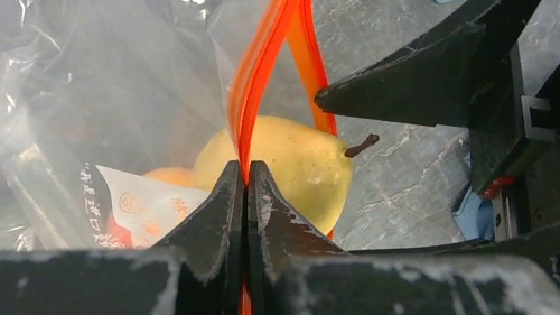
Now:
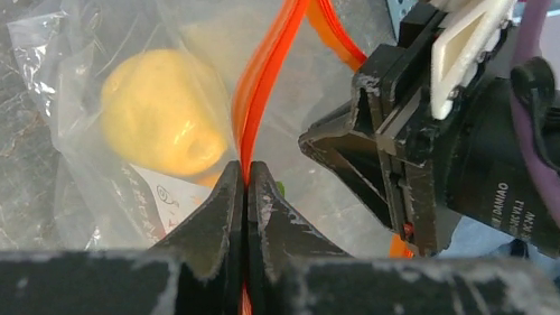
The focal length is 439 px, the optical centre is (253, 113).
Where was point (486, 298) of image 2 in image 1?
on the gripper
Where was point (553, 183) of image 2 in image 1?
out of view
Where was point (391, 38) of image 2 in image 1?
out of view
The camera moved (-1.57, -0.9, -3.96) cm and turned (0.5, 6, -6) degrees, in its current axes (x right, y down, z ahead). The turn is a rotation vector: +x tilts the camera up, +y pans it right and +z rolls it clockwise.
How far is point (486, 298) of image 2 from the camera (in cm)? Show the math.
Match in image 1: it moves with the camera, so can't triangulate
Depth ≈ 3.1 cm
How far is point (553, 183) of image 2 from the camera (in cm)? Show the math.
Match in image 1: out of view, so can't triangulate
Depth ≈ 13.6 cm
